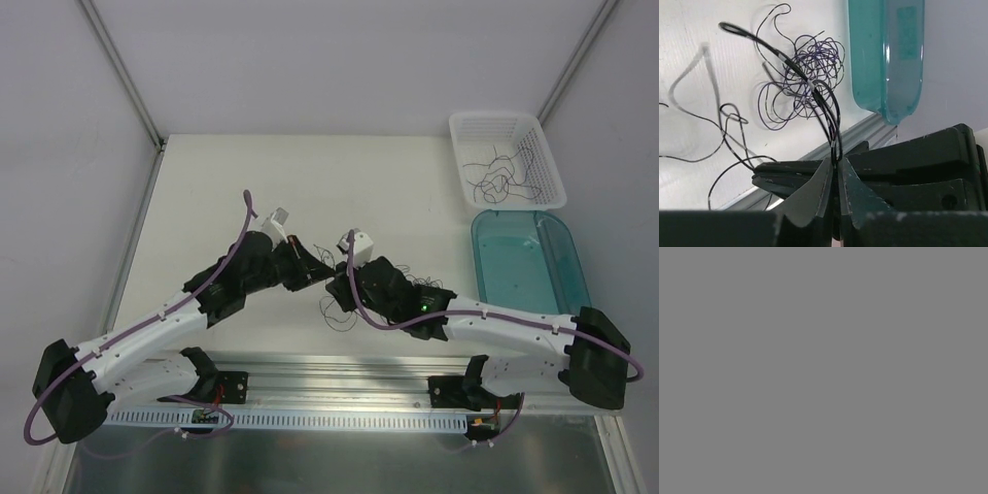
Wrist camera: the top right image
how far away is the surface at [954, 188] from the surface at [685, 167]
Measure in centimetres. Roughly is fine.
26 cm
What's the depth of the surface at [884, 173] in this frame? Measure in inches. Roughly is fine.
6 in
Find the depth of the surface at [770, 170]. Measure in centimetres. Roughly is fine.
18 cm
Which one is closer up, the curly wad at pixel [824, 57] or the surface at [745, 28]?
the surface at [745, 28]
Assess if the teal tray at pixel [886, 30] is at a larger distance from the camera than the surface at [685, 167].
yes
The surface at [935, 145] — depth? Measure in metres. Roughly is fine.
0.15 m
